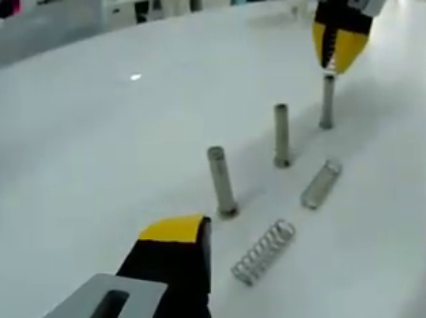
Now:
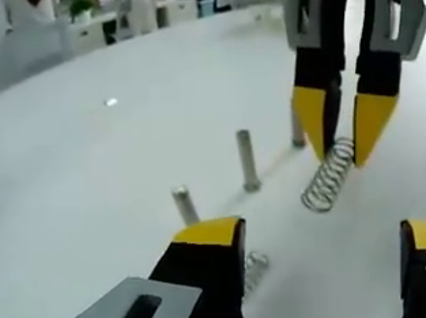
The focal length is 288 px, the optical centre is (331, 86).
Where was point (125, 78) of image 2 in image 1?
[158, 53]
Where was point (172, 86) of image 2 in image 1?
[205, 64]
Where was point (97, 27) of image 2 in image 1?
[129, 6]
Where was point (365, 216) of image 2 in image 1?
[390, 200]
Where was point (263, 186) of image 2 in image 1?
[292, 163]
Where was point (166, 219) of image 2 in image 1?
[191, 186]
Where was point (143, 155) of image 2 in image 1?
[172, 125]
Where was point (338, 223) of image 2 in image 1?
[363, 204]
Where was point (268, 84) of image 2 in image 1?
[302, 71]
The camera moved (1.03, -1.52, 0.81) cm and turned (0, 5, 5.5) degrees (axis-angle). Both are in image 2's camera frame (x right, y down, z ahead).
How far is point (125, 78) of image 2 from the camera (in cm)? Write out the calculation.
Match in image 1: (158, 53)
Lens distortion: too large to triangulate
Estimated depth ~ 52.0 cm
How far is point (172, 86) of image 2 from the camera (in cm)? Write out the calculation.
Match in image 1: (205, 64)
Lens distortion: too large to triangulate
Estimated depth ~ 47.3 cm
